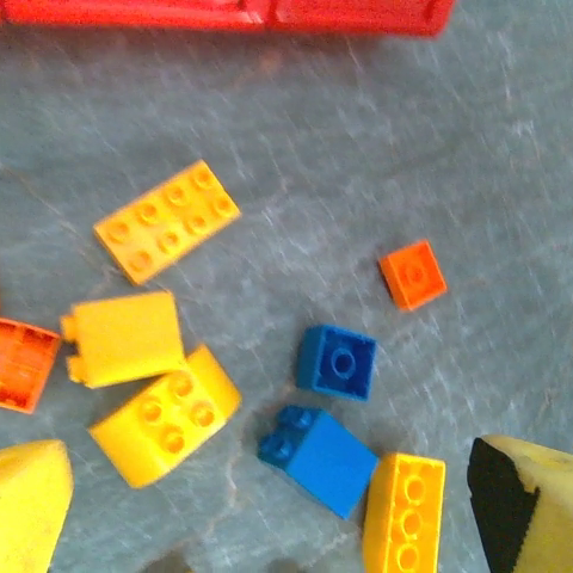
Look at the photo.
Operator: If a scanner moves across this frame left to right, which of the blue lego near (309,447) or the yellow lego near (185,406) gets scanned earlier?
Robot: the yellow lego
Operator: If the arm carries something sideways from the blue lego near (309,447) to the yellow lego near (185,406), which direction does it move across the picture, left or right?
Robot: left
